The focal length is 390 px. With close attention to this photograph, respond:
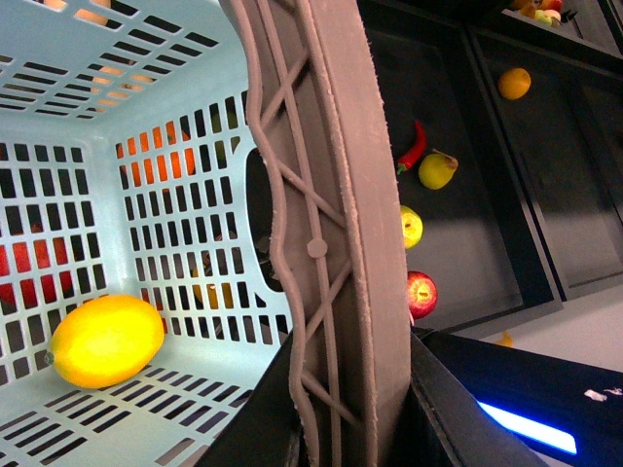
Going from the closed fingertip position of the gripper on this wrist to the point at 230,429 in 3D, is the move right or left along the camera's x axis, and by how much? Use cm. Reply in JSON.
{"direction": "left", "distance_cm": 2.2}

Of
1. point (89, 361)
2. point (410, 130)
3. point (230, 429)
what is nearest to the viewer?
point (230, 429)

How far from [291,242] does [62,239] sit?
306mm

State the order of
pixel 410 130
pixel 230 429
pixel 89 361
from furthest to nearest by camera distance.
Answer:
pixel 410 130 > pixel 89 361 > pixel 230 429

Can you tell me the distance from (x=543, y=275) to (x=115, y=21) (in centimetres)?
90.5

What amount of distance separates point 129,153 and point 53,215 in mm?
77

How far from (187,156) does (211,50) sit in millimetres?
83

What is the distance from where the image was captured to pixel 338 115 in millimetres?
65

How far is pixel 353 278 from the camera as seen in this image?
6.7 cm

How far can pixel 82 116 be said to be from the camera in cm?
31.2

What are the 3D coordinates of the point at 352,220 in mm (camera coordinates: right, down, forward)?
(7, -3, 65)

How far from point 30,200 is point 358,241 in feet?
1.03

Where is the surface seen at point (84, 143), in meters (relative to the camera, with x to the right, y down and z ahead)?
(-0.189, -0.078, 0.321)

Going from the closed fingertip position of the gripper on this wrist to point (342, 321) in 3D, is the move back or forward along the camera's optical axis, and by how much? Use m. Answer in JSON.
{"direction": "back", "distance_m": 0.032}

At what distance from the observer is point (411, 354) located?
7.9 cm

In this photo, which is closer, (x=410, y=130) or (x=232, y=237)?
(x=232, y=237)

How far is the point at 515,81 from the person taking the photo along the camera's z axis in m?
1.09

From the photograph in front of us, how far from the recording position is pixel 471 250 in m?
0.83

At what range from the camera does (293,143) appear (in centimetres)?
7.2

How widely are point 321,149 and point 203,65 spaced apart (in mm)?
231

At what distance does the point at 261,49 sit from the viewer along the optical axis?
7.0 cm

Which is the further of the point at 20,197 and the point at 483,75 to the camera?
the point at 483,75

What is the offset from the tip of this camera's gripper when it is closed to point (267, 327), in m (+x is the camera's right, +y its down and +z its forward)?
(-0.042, 0.048, 0.197)

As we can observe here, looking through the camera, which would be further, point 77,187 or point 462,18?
point 462,18

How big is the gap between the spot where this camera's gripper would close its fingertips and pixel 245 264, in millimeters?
179

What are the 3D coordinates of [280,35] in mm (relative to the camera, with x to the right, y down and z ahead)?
(-5, -36, 70)

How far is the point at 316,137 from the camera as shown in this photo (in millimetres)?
70
